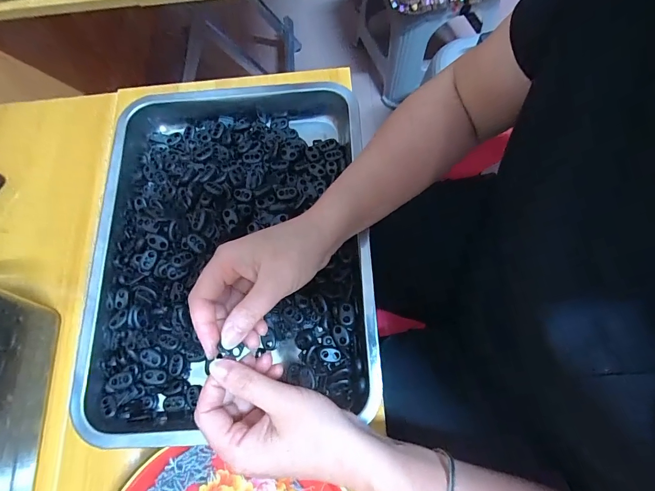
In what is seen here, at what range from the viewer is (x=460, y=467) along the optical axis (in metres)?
0.249

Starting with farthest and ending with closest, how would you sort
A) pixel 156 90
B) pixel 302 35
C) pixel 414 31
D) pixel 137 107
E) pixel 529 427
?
pixel 302 35, pixel 414 31, pixel 156 90, pixel 137 107, pixel 529 427

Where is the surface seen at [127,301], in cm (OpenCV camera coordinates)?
(-19.9, 5.6, 35.5)

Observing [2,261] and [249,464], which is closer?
[249,464]

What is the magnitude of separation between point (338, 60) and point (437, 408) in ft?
4.765

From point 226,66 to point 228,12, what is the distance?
19.6 cm

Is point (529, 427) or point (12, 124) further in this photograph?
point (12, 124)

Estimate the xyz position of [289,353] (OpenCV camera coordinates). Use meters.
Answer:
(-0.037, 0.104, 0.344)

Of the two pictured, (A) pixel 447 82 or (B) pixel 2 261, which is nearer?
(A) pixel 447 82

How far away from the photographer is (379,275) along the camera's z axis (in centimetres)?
41.1

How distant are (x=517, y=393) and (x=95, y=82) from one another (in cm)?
148.7

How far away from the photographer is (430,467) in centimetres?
23.6

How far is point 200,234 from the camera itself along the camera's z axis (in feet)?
1.131

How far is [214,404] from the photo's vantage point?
23.8 cm

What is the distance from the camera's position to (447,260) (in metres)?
0.401

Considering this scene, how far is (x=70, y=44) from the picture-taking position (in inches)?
41.23

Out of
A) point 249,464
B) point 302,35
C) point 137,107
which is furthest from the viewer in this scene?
point 302,35

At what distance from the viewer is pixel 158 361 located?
0.341m

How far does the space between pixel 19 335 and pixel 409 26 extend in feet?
3.328

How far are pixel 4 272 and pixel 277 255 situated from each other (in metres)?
0.373

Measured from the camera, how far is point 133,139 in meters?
0.435

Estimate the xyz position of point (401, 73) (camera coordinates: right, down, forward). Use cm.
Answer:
(22.4, -51.8, 107.3)

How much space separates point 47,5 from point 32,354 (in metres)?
0.589
